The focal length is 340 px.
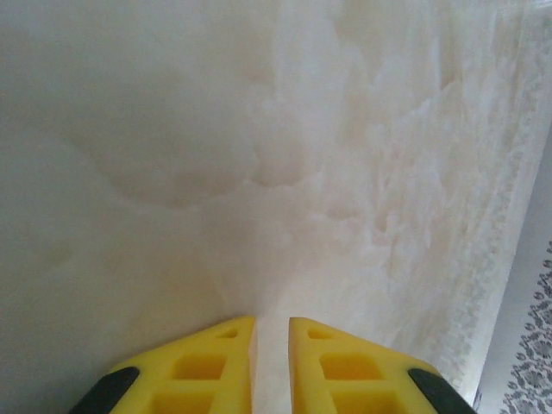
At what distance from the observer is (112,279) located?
6.4 cm

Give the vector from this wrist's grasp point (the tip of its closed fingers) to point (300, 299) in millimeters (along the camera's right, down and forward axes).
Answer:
(9, -4, 19)

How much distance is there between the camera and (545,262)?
576 mm

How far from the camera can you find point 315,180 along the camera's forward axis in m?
0.104

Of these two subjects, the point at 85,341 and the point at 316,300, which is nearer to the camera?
the point at 85,341

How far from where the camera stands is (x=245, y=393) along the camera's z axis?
67mm

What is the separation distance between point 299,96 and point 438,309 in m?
0.229

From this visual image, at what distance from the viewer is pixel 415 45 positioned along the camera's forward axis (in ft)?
0.432

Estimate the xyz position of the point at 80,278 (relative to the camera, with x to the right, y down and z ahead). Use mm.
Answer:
(-34, 12, 60)

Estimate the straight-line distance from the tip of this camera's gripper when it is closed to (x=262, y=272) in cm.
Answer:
1.7

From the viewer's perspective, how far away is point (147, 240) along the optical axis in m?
0.067

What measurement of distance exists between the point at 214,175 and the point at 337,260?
0.220 ft

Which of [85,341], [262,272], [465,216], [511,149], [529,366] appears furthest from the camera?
[529,366]

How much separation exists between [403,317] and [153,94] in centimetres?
18.7

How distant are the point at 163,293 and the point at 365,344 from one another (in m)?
0.045

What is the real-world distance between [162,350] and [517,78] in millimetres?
335

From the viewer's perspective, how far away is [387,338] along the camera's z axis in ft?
0.609

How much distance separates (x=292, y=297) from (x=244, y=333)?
33 mm

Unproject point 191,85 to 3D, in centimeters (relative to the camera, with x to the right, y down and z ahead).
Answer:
(-1.6, -2.5, 6.7)

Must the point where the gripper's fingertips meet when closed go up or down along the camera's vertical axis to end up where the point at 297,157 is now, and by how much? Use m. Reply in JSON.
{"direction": "up", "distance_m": 0.049}

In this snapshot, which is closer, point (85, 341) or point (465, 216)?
point (85, 341)

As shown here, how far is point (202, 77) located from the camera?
6.8 centimetres

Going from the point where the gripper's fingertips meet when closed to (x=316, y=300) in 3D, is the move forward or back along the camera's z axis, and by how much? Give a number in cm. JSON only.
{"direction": "forward", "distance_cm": 2.7}

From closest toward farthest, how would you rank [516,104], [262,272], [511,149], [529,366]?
[262,272] < [516,104] < [511,149] < [529,366]

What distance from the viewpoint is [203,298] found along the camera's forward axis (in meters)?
0.081

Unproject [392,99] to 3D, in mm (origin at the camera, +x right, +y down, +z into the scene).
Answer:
(46, -42, 127)

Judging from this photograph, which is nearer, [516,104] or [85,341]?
[85,341]
